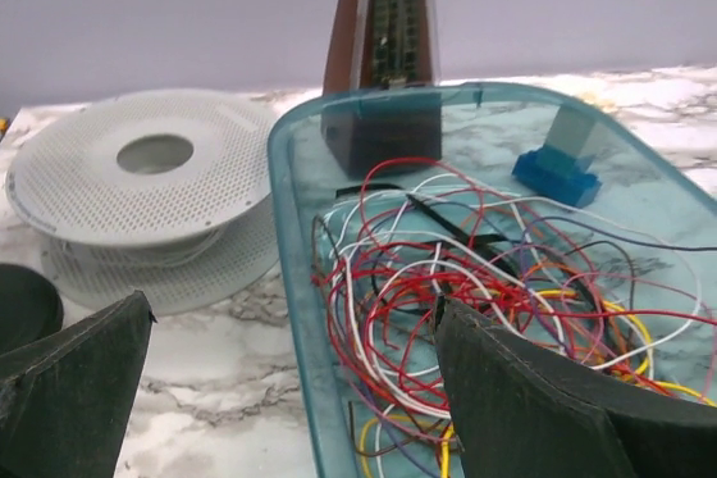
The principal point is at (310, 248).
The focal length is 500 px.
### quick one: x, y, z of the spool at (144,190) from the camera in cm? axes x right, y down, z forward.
-10.9, -3.8, 32.8

